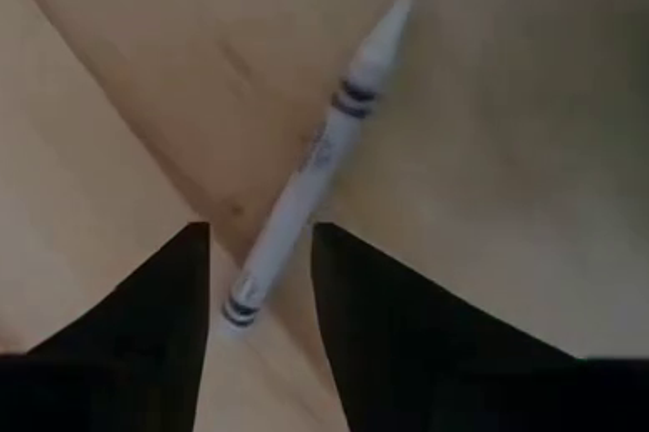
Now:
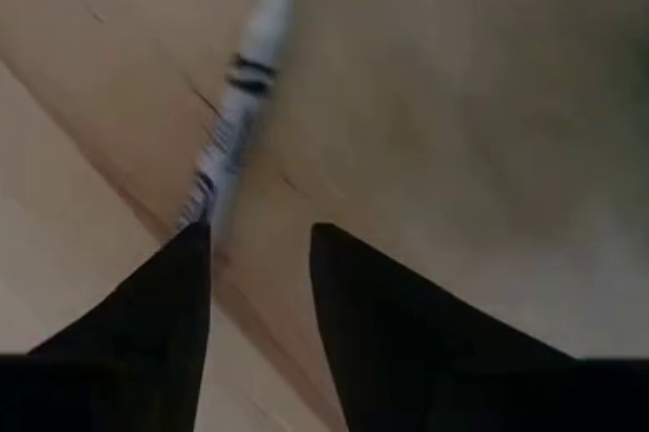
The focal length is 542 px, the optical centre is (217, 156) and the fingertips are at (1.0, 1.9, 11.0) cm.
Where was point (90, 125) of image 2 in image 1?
[126, 82]
